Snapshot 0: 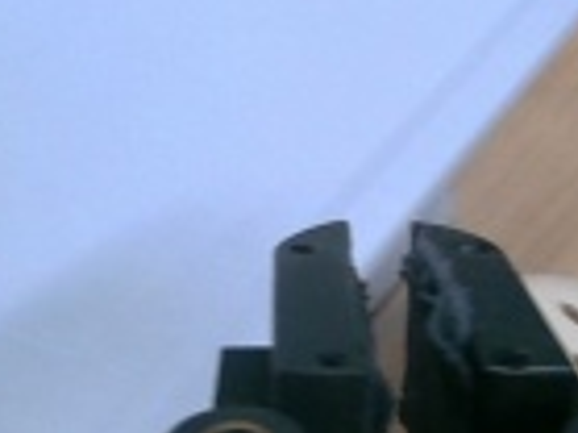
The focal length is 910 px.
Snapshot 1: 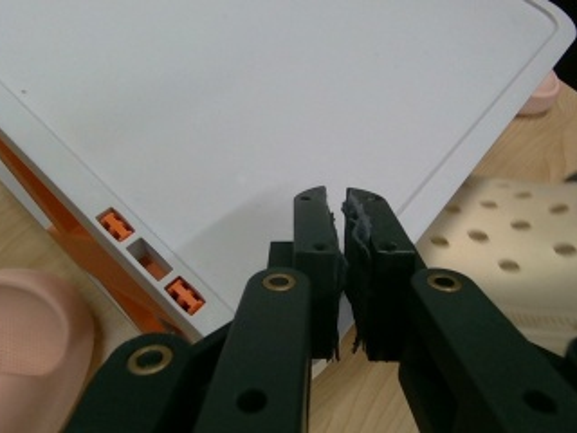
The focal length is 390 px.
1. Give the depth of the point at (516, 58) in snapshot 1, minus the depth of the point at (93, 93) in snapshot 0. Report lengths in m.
0.037
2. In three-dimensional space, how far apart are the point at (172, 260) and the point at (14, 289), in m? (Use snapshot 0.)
0.022
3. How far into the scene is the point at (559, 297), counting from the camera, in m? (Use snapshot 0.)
0.292
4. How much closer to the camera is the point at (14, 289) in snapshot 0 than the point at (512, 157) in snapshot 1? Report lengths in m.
0.274
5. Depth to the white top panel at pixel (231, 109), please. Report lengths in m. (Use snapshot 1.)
0.132
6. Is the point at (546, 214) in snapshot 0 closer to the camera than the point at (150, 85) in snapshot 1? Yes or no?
No
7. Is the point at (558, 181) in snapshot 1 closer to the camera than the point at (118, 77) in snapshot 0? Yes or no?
No
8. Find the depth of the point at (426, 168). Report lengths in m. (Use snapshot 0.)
0.144
